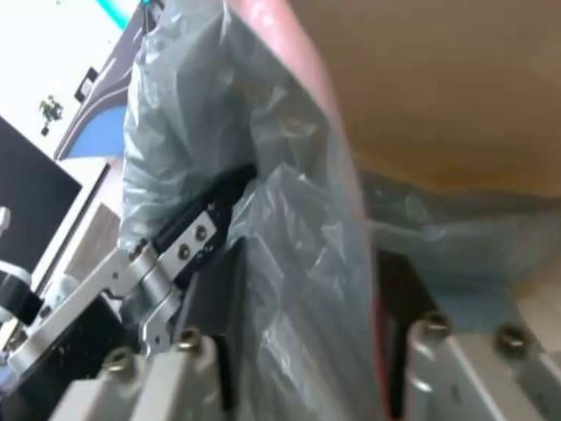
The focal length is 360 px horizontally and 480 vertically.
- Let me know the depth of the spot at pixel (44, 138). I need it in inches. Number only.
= 225.6
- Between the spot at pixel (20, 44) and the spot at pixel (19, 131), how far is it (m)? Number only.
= 0.995
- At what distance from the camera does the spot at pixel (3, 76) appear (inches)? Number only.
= 209.1
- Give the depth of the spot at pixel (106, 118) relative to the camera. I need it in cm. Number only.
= 545.6
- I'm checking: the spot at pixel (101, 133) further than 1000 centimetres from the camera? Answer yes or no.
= no
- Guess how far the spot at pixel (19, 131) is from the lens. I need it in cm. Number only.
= 555.5
